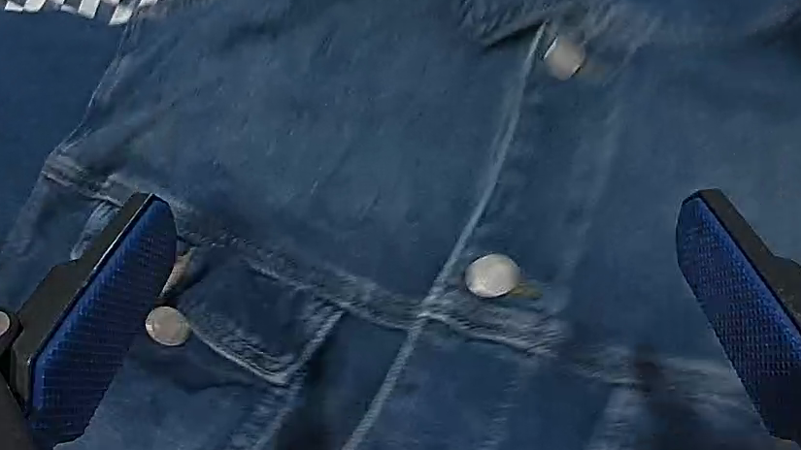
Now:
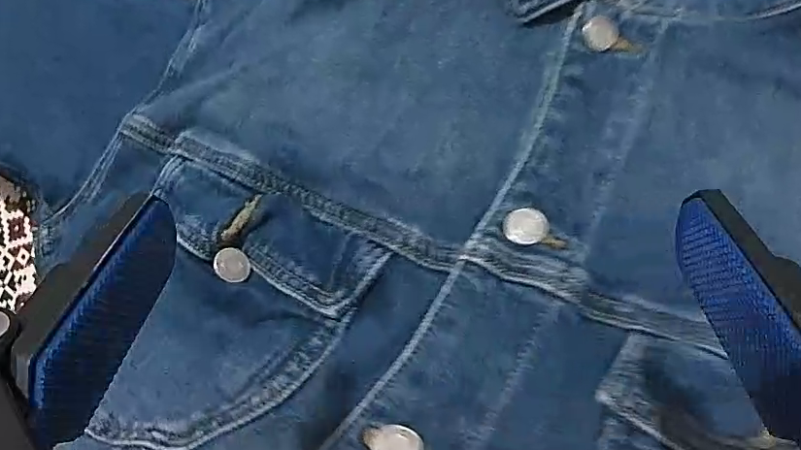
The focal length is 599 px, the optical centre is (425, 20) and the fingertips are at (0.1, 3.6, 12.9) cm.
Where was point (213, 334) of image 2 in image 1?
[150, 403]
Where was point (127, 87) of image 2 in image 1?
[50, 127]
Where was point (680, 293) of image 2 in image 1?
[669, 337]
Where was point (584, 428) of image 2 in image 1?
out of view
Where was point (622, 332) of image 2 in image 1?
[607, 387]
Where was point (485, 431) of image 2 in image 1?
out of view
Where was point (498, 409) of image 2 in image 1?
out of view
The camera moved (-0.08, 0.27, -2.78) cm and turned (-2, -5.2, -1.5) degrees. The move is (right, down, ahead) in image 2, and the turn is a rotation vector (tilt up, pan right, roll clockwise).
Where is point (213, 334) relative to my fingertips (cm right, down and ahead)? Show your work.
Same point in image 1: (150, 403)
Lens distortion: too large to triangulate
Depth ≈ 21.0 cm
Right of the camera ≈ -8.7 cm
Down from the camera ≈ 12.9 cm
From the fingertips = (right, down, depth) - fingertips = (-8.7, 12.9, 21.0) - (0.1, 3.6, 12.9) = (-8.8, 9.3, 8.1) cm
Between the fingers? no
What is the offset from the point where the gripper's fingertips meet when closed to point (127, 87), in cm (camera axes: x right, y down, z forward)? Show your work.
Same point in image 1: (50, 127)
Lens distortion: too large to triangulate
Depth ≈ 32.4 cm
Right of the camera ≈ -17.8 cm
Down from the camera ≈ 4.0 cm
From the fingertips = (right, down, depth) - fingertips = (-17.8, 4.0, 32.4) - (0.1, 3.6, 12.9) = (-17.9, 0.4, 19.5) cm
Between the fingers? no
